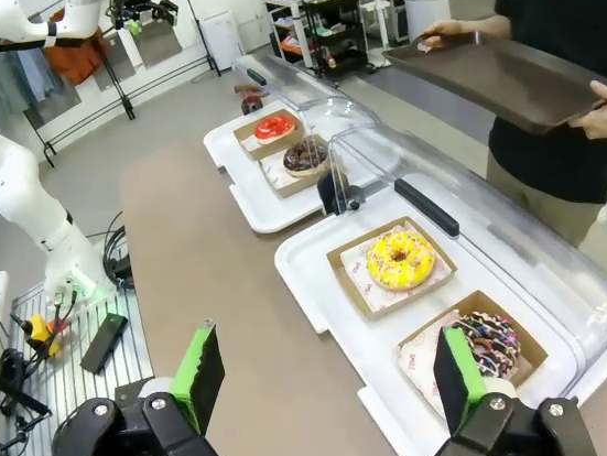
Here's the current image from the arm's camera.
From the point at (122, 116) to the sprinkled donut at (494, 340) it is 159.7 in.
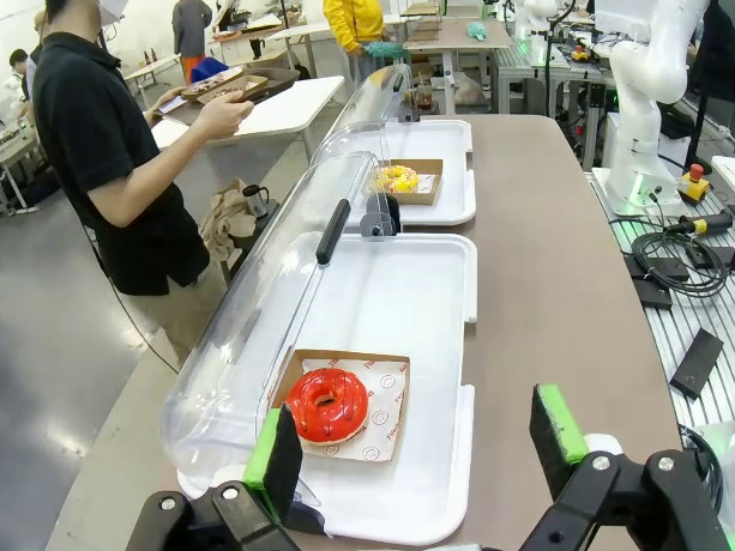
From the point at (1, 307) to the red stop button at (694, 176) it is 144.3 in.
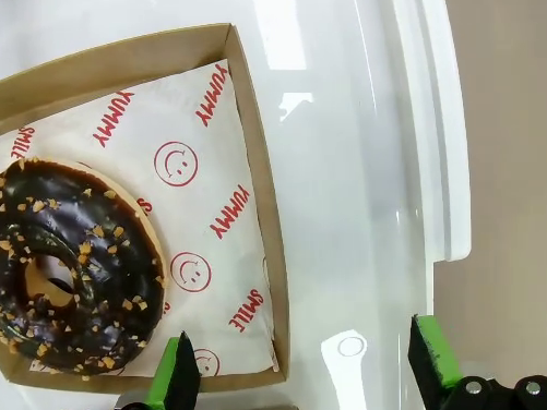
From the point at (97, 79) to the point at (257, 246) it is 3.5 in.
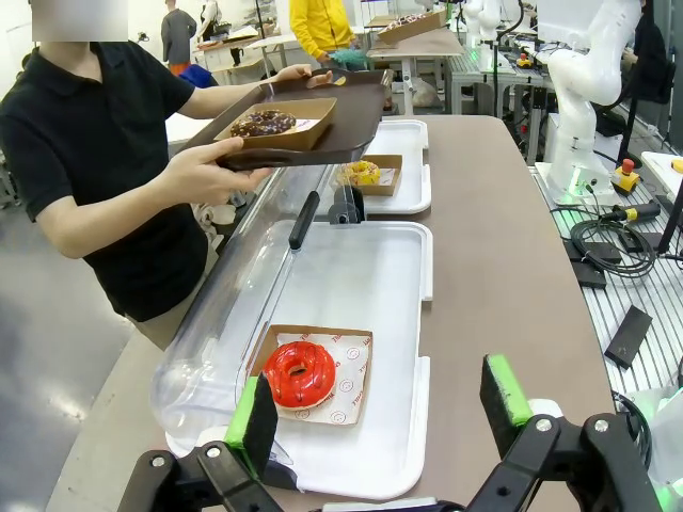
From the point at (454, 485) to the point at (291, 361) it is 9.5 in.
